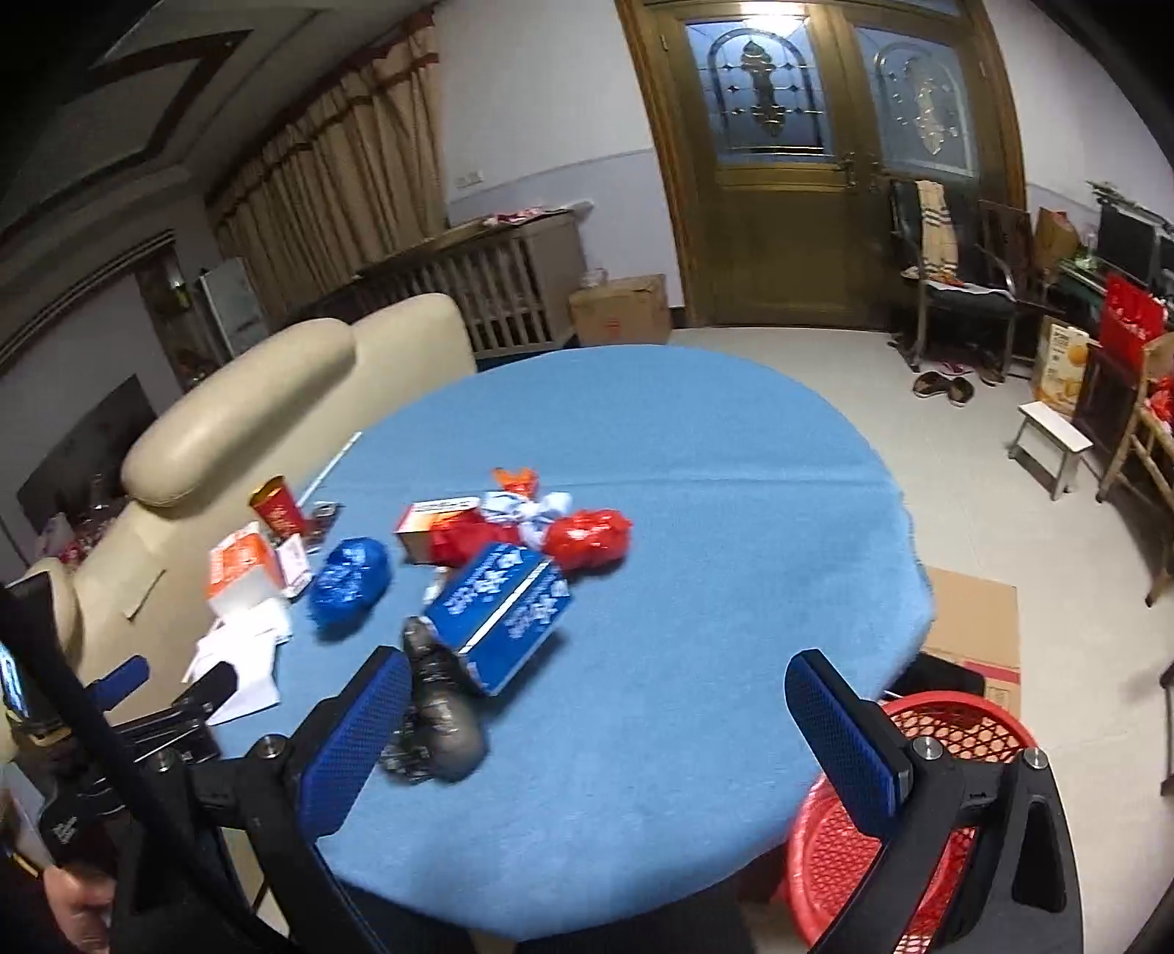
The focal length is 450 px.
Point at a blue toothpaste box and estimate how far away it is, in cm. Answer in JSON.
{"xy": [495, 614], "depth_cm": 27.0}
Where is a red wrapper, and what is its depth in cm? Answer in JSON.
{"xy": [588, 538], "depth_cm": 36.3}
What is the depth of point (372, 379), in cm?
81.3
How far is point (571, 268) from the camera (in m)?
2.20
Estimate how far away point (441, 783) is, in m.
0.26
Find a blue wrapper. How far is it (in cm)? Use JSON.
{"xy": [352, 577], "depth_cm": 37.8}
